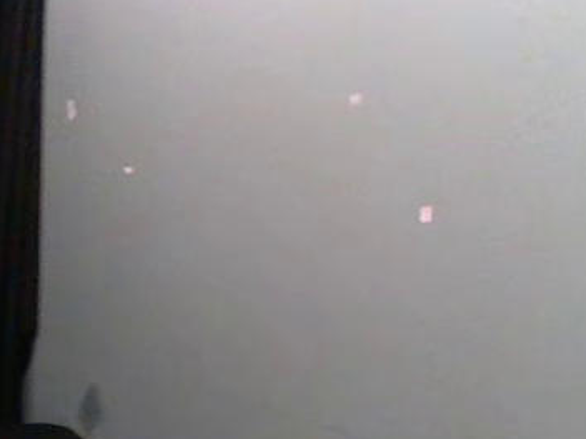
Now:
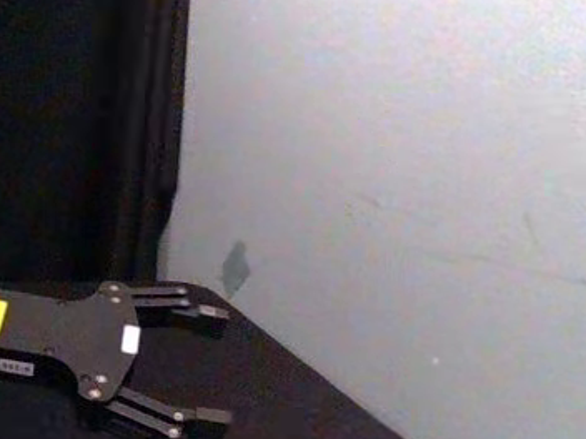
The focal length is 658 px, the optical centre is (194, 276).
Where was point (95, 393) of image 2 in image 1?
out of view
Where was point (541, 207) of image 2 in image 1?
[313, 370]
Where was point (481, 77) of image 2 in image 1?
[264, 262]
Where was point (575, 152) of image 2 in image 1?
[330, 328]
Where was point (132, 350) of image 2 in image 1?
out of view
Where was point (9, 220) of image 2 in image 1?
out of view
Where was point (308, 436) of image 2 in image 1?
out of view
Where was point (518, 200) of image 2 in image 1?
[297, 364]
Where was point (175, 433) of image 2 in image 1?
out of view
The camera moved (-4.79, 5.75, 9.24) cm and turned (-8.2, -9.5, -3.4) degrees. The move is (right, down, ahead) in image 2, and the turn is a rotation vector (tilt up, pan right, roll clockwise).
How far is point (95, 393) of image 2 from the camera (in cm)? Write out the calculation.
Same point in image 1: out of view, so can't triangulate
Estimated depth ≈ 31.5 cm
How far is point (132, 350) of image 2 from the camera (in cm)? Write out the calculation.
Same point in image 1: out of view, so can't triangulate
Estimated depth ≈ 34.0 cm
